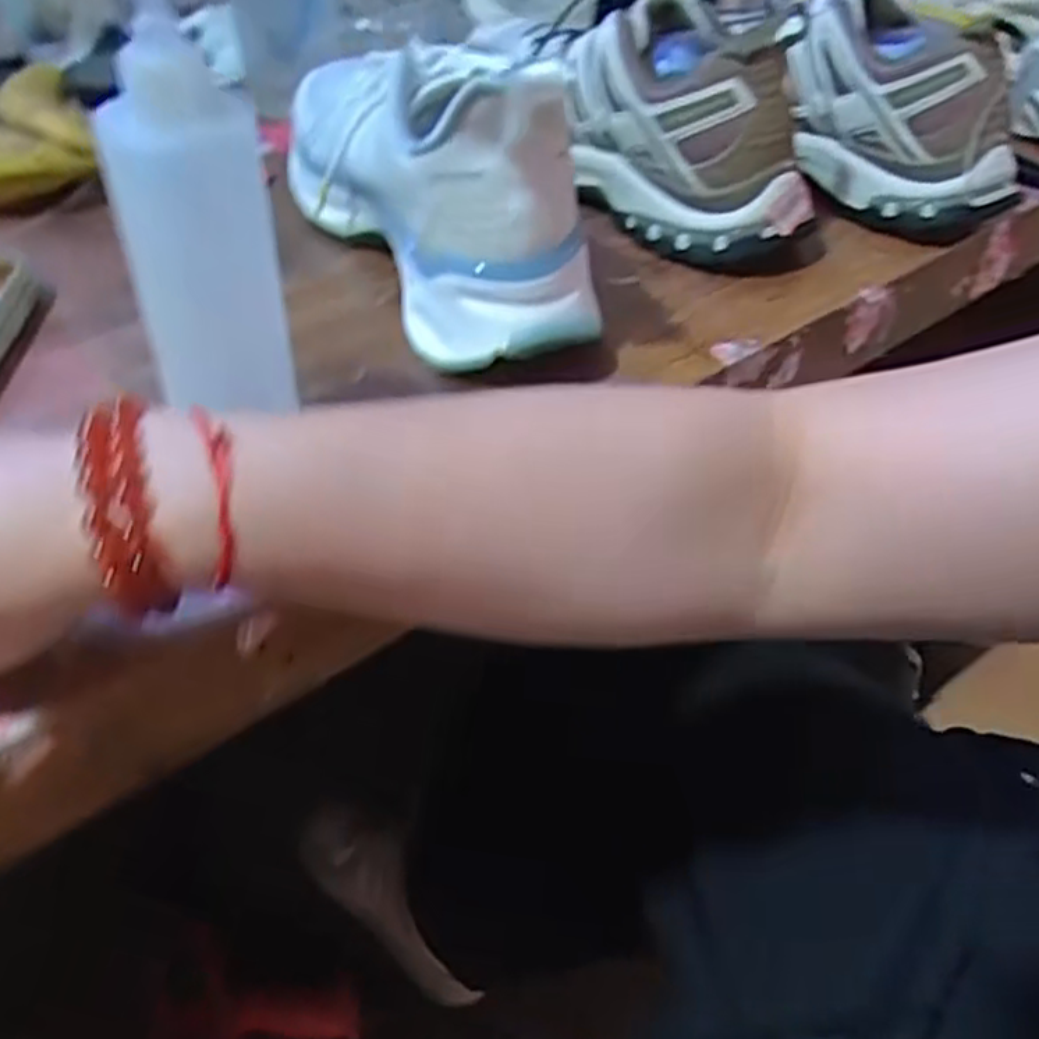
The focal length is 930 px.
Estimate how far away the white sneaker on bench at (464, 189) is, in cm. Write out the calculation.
Edges: (447, 44), (450, 374)
Real size ≈ 16.3 cm
Size in the image = √((450 − 447)² + (374 − 44)²) = 330 px
Depth = focal length × real size ÷ size in the image = 930 × 16.3 ÷ 330 = 45.9 cm
